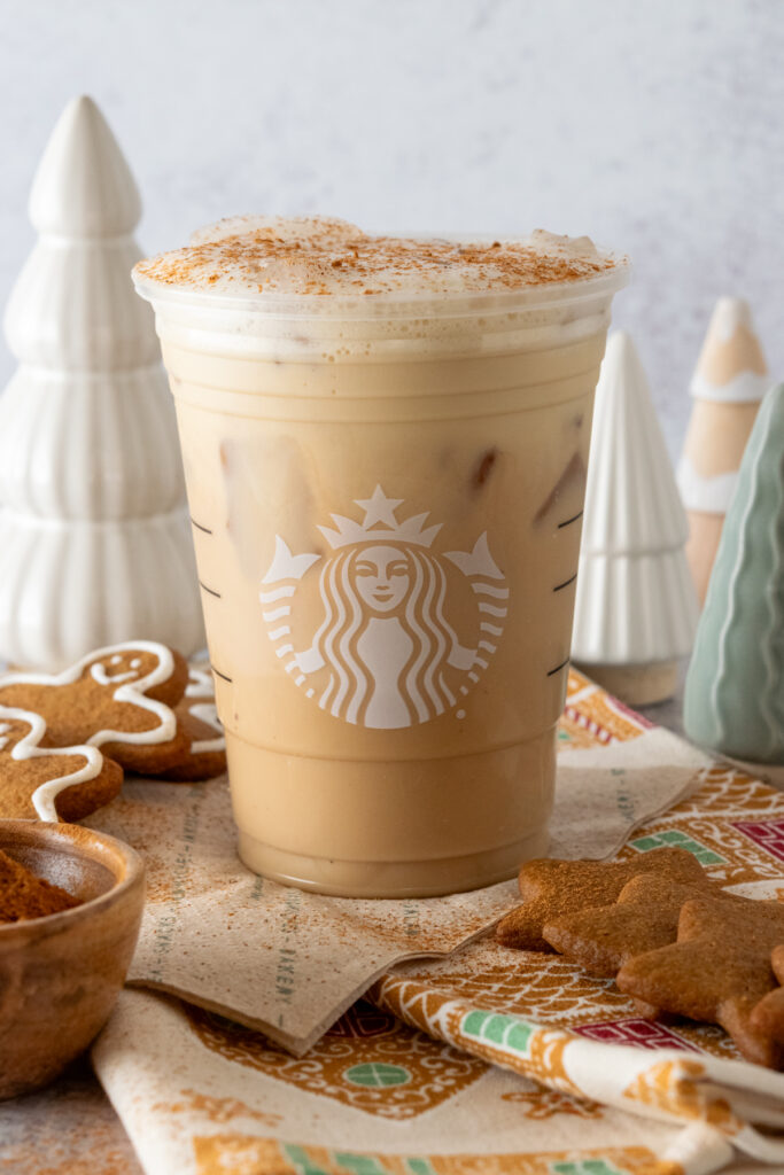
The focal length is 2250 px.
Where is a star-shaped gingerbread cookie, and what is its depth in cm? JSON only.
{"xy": [581, 891], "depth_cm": 44.7}
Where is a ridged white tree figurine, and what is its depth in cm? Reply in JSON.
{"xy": [633, 545], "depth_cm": 58.9}
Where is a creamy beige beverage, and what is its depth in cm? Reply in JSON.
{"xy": [385, 534], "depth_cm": 43.9}
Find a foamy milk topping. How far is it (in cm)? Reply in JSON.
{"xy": [374, 290], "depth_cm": 42.4}
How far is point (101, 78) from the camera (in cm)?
80.4
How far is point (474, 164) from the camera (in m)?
0.795
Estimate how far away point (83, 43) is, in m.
0.800
